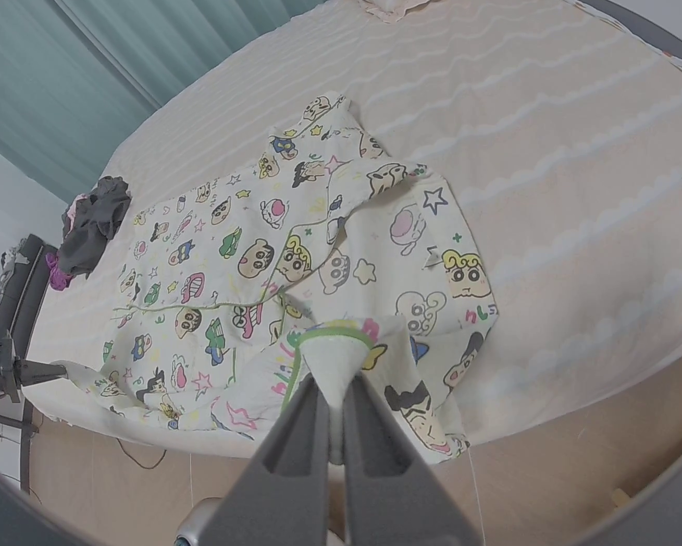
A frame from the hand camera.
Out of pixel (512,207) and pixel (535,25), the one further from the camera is pixel (535,25).
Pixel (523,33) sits 28 centimeters from the camera.
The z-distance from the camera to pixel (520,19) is 30 centimeters.
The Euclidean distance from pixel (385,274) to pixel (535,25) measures 51 centimeters.
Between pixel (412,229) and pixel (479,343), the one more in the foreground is pixel (479,343).
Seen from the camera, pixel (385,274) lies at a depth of 23 centimeters.
